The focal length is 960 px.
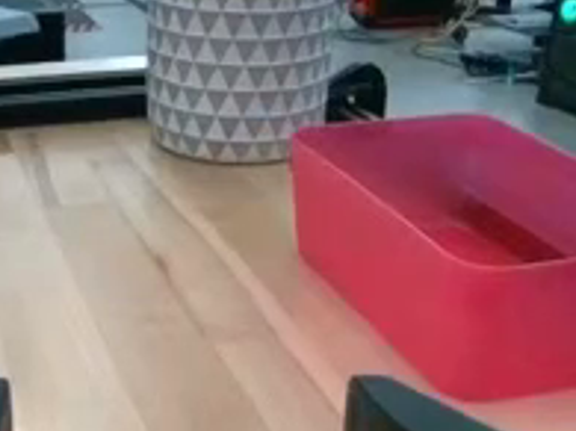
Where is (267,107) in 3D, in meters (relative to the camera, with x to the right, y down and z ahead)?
(-0.017, -0.071, 0.651)

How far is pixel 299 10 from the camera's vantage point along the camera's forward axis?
0.637m

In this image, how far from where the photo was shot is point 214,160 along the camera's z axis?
662 millimetres

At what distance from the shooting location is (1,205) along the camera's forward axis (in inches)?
22.53

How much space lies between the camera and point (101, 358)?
1.383ft

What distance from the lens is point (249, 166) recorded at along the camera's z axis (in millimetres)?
660

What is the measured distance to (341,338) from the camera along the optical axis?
458 millimetres

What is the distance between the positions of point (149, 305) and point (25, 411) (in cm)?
10.7

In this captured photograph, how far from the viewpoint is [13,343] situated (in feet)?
1.394

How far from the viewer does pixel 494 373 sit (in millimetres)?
412

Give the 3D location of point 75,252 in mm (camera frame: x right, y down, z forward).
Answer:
(-119, 20, 520)

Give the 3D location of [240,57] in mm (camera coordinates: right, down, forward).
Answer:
(-34, -102, 634)

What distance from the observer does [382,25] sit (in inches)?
153.71
